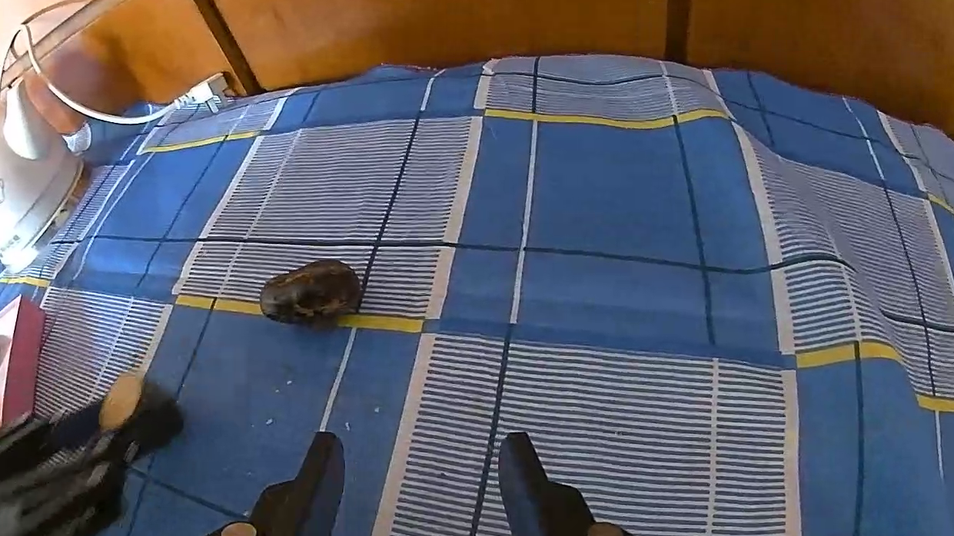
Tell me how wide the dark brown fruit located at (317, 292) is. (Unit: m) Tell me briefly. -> roughly 0.027m
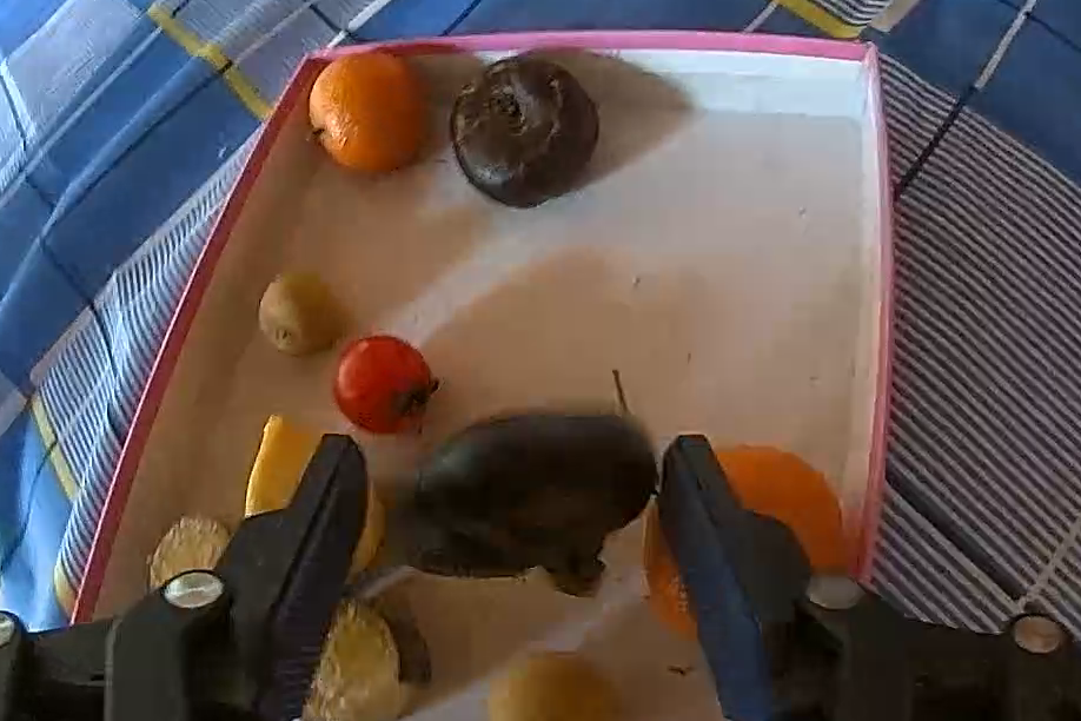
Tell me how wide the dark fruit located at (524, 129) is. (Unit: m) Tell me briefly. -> roughly 0.042m
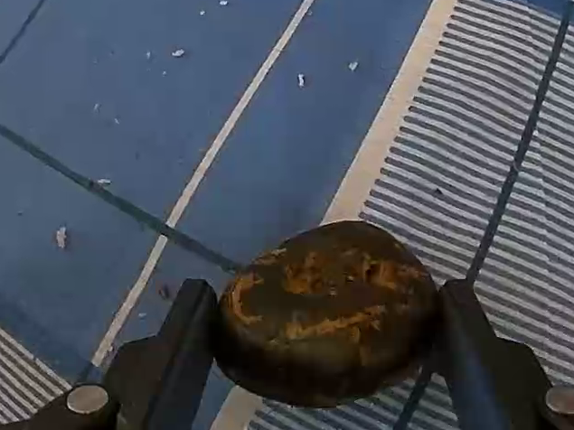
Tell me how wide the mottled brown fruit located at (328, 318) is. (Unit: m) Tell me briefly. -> roughly 0.047m
